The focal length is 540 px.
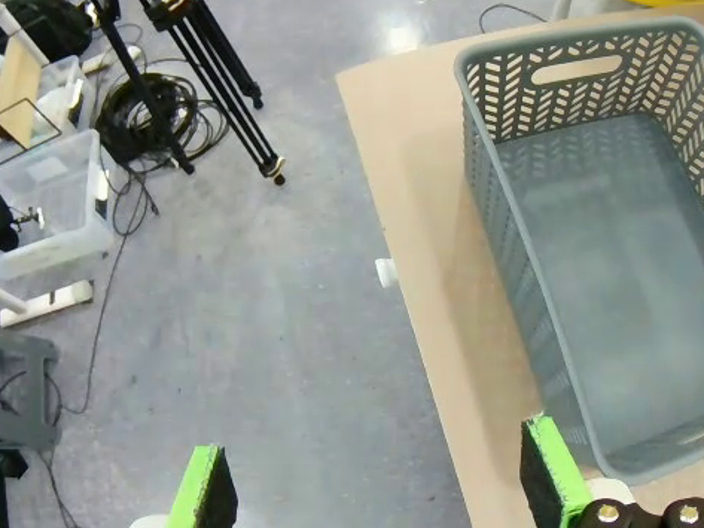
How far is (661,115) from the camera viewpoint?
17.20 inches

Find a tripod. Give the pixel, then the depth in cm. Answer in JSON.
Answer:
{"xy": [179, 27], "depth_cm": 100.4}

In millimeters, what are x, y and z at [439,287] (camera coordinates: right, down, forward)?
(70, 19, 428)

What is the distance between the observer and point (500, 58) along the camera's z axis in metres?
0.363

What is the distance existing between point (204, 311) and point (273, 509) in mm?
552

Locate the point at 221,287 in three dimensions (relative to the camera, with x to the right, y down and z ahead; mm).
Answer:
(-357, 63, 1437)

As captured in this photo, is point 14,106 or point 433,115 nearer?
point 433,115

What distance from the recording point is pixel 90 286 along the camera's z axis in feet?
4.873

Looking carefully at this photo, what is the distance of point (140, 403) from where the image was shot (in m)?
1.359

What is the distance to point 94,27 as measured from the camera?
1.975m

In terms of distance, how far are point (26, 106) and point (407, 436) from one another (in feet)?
5.079

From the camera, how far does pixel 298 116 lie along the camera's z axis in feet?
5.234

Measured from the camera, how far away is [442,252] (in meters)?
0.438

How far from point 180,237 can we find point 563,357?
1.393 metres

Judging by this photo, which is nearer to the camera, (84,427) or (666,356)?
(666,356)

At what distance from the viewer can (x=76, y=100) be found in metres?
1.663

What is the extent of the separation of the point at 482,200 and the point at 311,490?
3.336 ft
